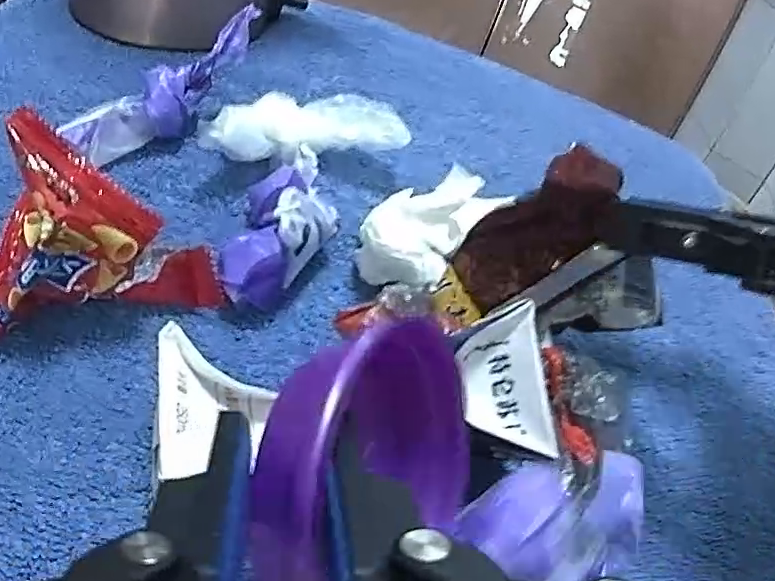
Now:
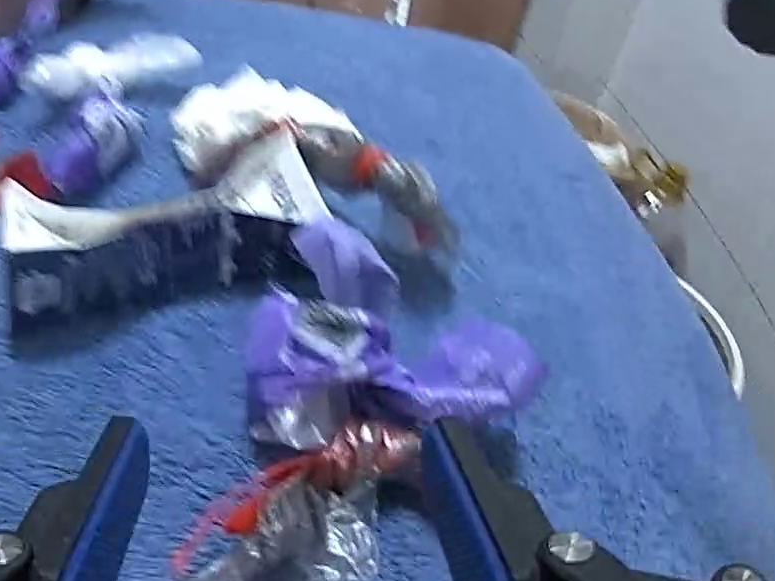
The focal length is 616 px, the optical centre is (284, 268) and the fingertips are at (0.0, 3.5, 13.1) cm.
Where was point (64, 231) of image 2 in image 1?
[233, 399]
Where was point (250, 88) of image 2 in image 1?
[455, 188]
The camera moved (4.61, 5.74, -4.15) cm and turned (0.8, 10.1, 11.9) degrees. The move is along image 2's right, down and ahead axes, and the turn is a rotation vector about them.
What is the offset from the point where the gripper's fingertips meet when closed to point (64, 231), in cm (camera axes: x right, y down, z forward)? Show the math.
Match in image 1: (233, 399)
Lens distortion: small
Without the rotation = (233, 399) rotated by (-0.8, -10.1, -11.9) degrees = (152, 431)
Disparity in y = 431 - 231 = 200 px
Pixels from centre = 431 - 268 = 163 px
Depth = (focal length * move down - pixels from centre * move ahead) / disparity = (616 * 5.74 - 163 * (-4.15)) / 200 = (3535.84 - (-676.45)) / 200 = 4212.29 / 200 = 21.1 cm
Right of the camera: about -7.9 cm
Down from the camera: about -1.3 cm
From the fingertips = (right, down, depth) - fingertips = (-7.9, -1.3, 21.1) - (0.0, 3.5, 13.1) = (-7.9, -4.8, 8.0) cm
Between the fingers? no
